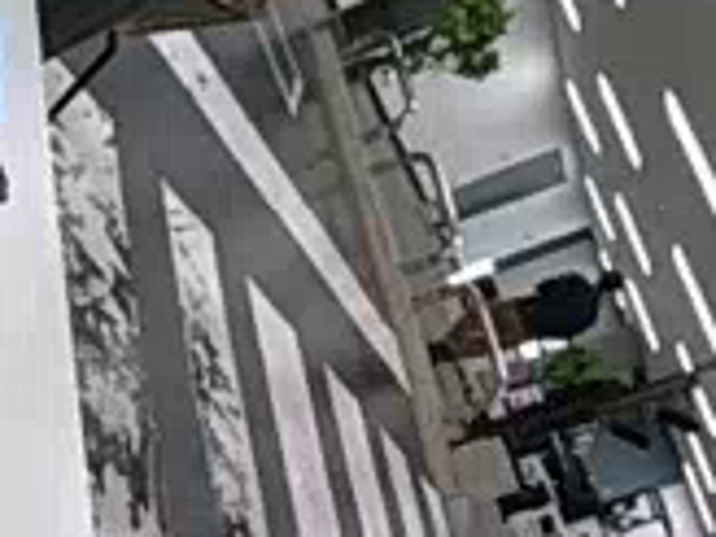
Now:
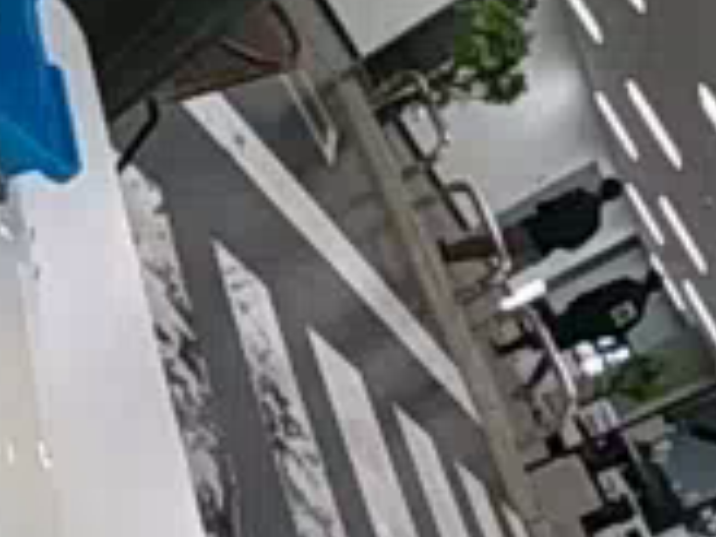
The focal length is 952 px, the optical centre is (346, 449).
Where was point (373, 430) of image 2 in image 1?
[301, 389]
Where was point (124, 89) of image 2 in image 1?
[83, 18]
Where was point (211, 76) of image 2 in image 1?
[176, 15]
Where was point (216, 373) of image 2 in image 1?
[146, 315]
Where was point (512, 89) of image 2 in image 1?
[485, 66]
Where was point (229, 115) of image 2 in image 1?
[194, 53]
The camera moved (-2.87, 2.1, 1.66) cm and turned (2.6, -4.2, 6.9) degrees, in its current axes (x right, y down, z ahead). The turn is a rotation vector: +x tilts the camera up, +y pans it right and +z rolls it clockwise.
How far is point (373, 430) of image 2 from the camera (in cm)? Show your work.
Match in image 1: (301, 389)
Lens distortion: small
With the camera's turn undone = (301, 389) rotated by (-2.6, 4.2, -6.9) degrees = (366, 434)
Parallax in x = 366 - 373 = -7 px, too small to triangulate
Depth by eye ~ 428.4 cm
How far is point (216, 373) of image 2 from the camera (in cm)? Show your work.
Match in image 1: (146, 315)
Lens distortion: small
With the camera's turn undone = (146, 315) rotated by (-2.6, 4.2, -6.9) degrees = (207, 381)
Parallax in x = 207 - 216 = -9 px, too small to triangulate
Depth by eye ~ 294.3 cm
